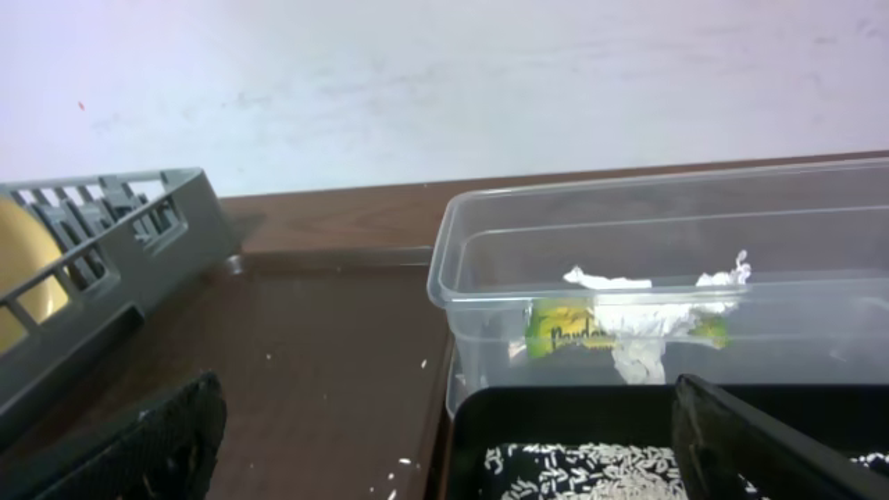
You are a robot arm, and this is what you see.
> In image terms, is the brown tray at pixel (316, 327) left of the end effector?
yes
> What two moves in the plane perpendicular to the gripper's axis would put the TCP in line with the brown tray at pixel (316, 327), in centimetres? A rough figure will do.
left: 11 and down: 15
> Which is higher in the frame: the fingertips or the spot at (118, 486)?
the fingertips
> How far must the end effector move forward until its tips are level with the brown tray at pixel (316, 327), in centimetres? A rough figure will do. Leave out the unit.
25
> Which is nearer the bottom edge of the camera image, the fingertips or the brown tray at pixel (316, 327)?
the fingertips
